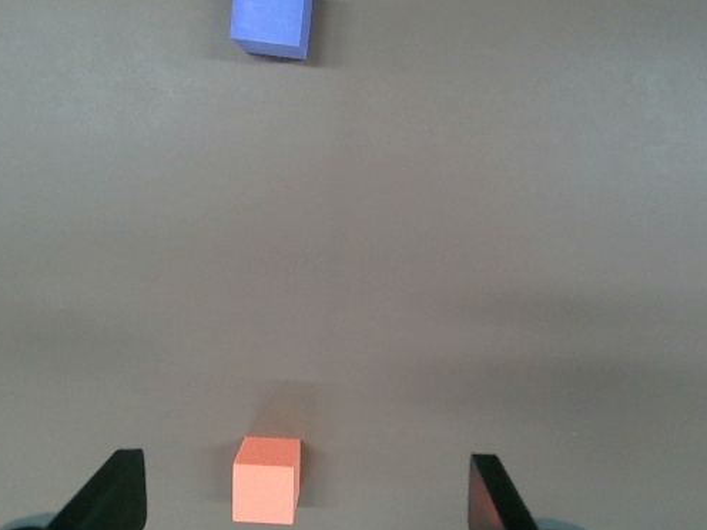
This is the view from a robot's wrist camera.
> depth of the purple block at 272,12
Give it in centimetres.
about 45.2 cm
> How wide is the orange block at 265,479 from the gripper's point of view, in centimetres?
about 6.6 cm
> In this picture, how far from the camera is the orange block at 265,479, in centimetres?
about 53.0 cm
